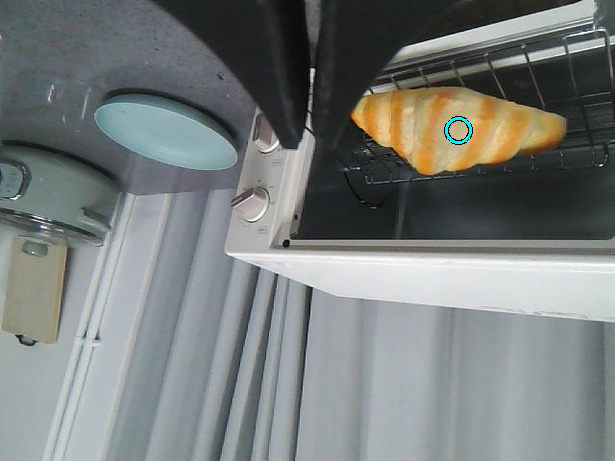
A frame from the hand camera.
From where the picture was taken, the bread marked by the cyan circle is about 0.34 meters away.
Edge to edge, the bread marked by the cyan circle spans 0.06 meters.
